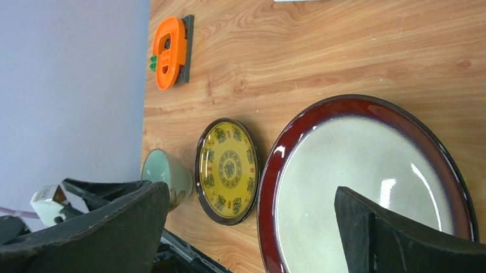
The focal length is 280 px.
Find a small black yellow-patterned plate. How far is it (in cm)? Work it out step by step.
Pixel: (226, 171)
Opposite edges: (220, 223), (233, 120)
Span in the image = sqrt((233 - 220)^2 + (223 - 120)^2) = 104 px
Real span: about 14.9 cm
Distance = focal length * real span / span in the image = 280 * 14.9 / 104 = 40.1 cm
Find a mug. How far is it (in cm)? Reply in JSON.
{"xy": [163, 168], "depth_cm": 47.3}
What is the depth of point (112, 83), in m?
0.70
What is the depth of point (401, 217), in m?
0.10
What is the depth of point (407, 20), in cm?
23.9
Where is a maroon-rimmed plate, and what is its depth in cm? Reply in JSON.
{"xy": [355, 144], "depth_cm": 22.4}
